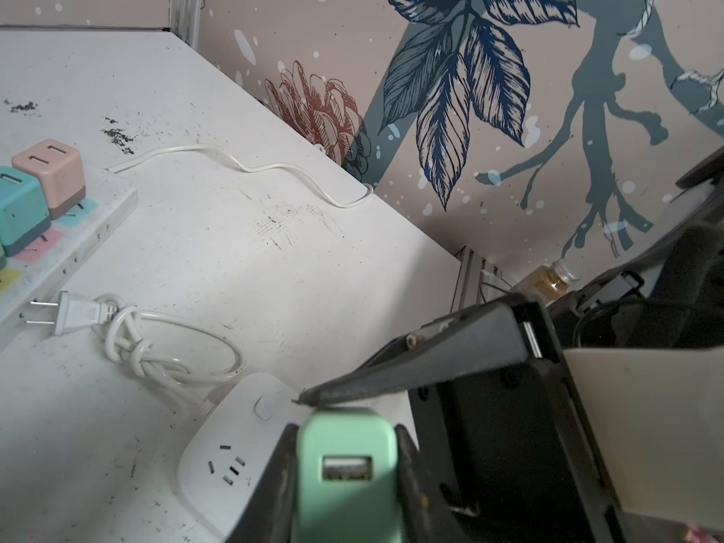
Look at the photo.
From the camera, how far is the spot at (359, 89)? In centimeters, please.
about 54.8 cm
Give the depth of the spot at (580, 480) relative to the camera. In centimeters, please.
about 10.3 cm
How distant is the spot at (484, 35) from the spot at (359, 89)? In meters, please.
about 0.210 m
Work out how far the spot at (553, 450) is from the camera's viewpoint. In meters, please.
about 0.108 m
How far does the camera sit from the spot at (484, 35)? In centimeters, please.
about 44.1 cm
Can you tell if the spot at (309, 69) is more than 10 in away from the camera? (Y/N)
Y
